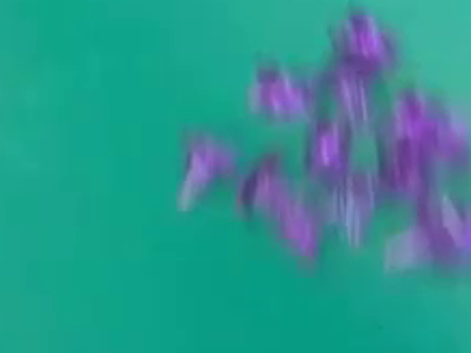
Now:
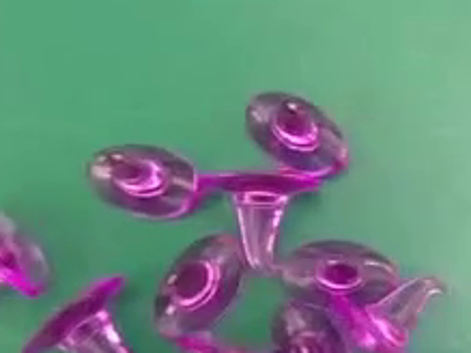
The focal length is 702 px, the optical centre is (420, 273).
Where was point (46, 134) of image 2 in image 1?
[217, 82]
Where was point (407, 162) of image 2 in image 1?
[440, 41]
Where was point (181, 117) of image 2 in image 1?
[294, 51]
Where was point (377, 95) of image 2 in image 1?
[411, 6]
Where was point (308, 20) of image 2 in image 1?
out of view
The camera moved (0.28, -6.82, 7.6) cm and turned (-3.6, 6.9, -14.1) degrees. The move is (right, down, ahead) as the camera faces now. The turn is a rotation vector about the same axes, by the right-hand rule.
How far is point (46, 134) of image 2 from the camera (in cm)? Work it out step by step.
Same point in image 1: (217, 82)
Lens distortion: small
Without the rotation = (217, 82) rotated by (3.6, -6.9, 14.1) degrees = (180, -32)
Disparity in y = -32 − 134 = -166 px
Pixels from centre = -32 − 273 = -305 px
Depth = (focal length × move down − pixels from centre × move ahead) / disparity = (702 × (-6.82) − (-305) × 7.6) / (-166) = (-4787.64 − (-2318)) / (-166) = -2469.64 / (-166) = 14.9 cm
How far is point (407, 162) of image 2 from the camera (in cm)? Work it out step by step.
Same point in image 1: (440, 41)
Lens distortion: small
Without the rotation = (440, 41) rotated by (3.6, -6.9, 14.1) degrees = (418, -7)
Disparity in y = -7 − 162 = -169 px
Pixels from centre = -7 − 273 = -280 px
Depth = (focal length × move down − pixels from centre × move ahead) / disparity = (702 × (-6.82) − (-280) × 7.6) / (-169) = (-4787.64 − (-2128)) / (-169) = -2659.64 / (-169) = 15.7 cm
